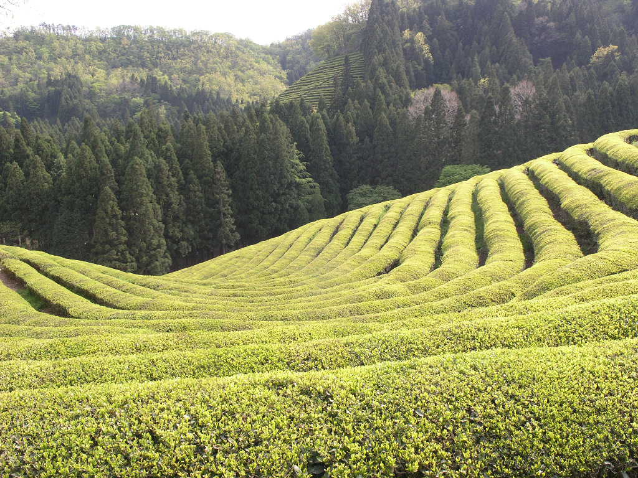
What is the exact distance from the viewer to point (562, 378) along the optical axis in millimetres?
5551

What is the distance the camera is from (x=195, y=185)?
4966 cm

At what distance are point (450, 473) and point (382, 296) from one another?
444 inches

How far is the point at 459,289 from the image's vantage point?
1459cm

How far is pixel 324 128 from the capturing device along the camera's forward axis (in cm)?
6344

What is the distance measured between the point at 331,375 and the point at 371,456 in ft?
5.00

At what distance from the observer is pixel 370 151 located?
64375mm

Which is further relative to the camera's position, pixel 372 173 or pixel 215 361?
pixel 372 173

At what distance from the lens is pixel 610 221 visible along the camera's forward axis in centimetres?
1673

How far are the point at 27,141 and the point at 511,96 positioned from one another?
63816 millimetres

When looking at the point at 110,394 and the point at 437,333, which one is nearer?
the point at 110,394

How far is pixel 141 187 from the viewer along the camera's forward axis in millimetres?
42781

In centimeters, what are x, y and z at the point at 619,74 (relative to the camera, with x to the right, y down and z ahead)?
(5123, -2798, 7231)

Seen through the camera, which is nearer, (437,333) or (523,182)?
(437,333)

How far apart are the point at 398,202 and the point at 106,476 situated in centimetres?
3307

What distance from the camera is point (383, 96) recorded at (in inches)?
2943

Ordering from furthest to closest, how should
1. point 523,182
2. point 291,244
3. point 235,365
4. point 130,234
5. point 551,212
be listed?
point 130,234
point 291,244
point 523,182
point 551,212
point 235,365

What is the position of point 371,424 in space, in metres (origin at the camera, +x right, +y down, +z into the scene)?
(0.66, 2.33, 5.32)

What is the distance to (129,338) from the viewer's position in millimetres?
10492

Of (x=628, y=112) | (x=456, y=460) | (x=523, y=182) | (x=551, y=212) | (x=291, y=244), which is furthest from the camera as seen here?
(x=628, y=112)

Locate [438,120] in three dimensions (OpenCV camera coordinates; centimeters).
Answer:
(1723, -1714, 6128)

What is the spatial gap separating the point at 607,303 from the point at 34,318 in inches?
708

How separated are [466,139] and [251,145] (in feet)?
95.8
